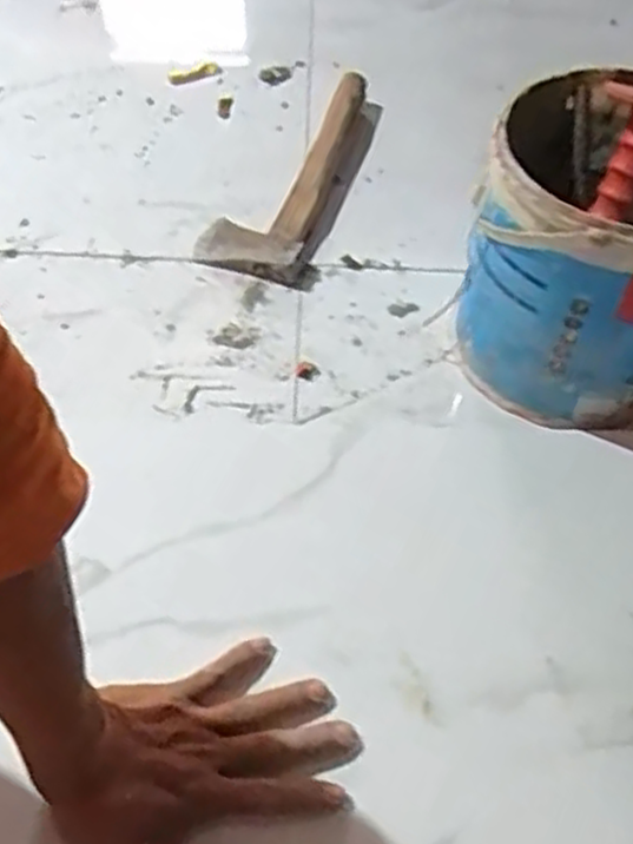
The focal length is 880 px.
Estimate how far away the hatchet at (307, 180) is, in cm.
81.9
